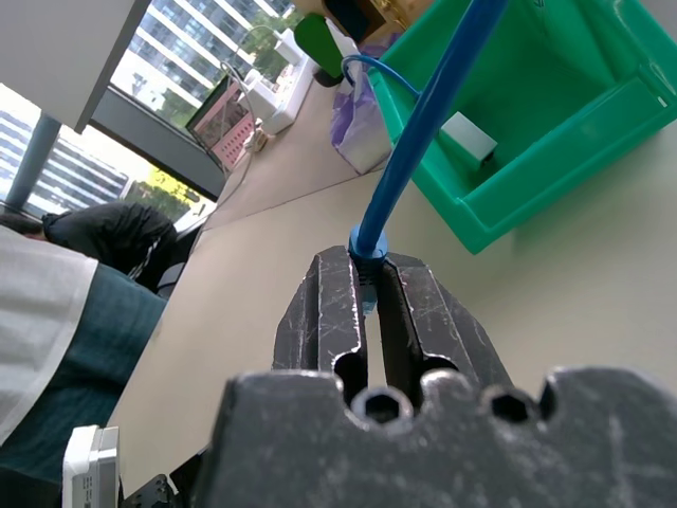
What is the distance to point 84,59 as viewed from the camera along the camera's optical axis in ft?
2.857

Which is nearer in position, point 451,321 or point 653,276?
point 451,321

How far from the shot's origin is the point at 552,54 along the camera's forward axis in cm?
24.8

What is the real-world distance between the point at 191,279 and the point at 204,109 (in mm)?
334

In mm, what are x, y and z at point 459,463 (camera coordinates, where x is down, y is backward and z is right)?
(20, -39, 12)

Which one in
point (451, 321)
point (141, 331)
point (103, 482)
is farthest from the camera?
point (141, 331)

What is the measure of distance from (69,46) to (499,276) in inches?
39.23

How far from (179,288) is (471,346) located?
648 mm

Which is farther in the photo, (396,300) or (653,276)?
(653,276)

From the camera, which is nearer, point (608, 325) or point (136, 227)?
point (608, 325)

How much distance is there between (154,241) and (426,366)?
119.5 cm

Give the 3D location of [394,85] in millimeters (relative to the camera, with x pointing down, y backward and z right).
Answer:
(-109, -268, 41)

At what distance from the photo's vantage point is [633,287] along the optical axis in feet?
0.577

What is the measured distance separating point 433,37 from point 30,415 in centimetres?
64.4

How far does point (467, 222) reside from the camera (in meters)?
0.206

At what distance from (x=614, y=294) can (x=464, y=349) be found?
0.155 metres

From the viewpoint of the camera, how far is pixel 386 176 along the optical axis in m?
0.080

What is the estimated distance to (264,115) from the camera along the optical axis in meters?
0.598

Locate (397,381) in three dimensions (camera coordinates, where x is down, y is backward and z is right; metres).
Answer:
(0.022, -0.073, 0.012)

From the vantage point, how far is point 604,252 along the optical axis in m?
0.192

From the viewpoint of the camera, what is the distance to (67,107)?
0.930 meters

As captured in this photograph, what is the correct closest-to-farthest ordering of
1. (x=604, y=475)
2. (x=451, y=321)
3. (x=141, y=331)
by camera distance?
(x=604, y=475), (x=451, y=321), (x=141, y=331)

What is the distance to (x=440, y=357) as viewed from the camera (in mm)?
63
